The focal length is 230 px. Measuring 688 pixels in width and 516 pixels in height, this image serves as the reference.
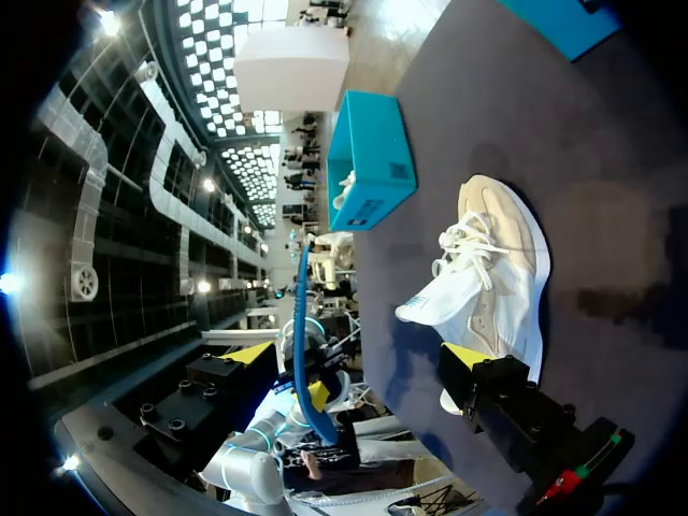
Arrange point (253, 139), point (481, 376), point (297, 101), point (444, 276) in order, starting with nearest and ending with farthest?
point (481, 376) → point (444, 276) → point (297, 101) → point (253, 139)

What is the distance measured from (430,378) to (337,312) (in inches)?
110.10

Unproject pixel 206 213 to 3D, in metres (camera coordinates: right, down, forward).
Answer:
(-5.295, -1.768, 6.462)

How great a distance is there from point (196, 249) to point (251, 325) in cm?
330.3

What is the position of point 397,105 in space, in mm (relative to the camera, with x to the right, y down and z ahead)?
(102, -424, 494)

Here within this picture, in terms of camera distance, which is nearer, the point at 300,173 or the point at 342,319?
the point at 342,319

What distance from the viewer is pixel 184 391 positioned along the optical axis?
5.3 centimetres

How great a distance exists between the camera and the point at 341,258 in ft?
10.589

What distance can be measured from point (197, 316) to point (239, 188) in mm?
4837

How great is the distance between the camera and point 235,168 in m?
6.812

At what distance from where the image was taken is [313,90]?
417.3 centimetres

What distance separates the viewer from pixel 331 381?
32.3 centimetres

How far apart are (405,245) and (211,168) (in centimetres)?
871.5

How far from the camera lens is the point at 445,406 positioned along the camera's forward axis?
0.196 meters

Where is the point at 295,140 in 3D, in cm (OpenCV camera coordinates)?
(-214.7, -416.0, 658.2)

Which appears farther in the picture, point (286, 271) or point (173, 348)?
point (286, 271)

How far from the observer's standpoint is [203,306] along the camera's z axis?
6223 mm

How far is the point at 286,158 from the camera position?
678.7 centimetres

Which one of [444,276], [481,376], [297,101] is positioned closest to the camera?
[481,376]

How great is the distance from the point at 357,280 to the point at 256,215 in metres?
7.972

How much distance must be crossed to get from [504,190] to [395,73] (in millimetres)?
2836

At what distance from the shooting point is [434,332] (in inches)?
16.93

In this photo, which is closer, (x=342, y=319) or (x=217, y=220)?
(x=342, y=319)
